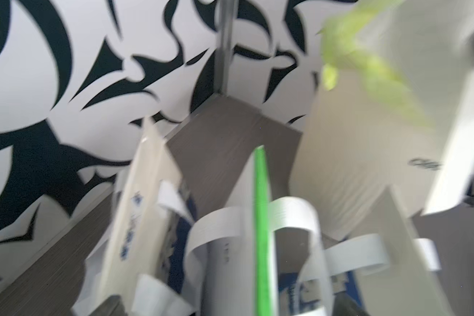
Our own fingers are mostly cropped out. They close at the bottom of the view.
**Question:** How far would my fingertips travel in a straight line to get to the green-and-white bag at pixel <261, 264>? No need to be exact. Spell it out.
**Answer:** six centimetres

